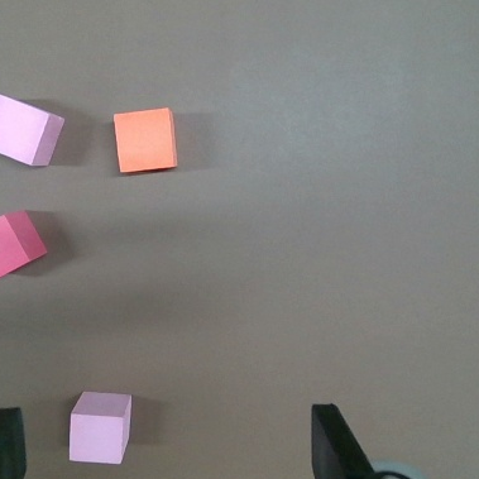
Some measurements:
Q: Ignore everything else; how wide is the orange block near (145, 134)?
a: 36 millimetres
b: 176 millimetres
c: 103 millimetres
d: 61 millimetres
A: d
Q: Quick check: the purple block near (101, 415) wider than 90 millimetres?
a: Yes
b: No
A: b
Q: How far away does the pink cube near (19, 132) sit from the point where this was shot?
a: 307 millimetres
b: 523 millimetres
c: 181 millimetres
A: b
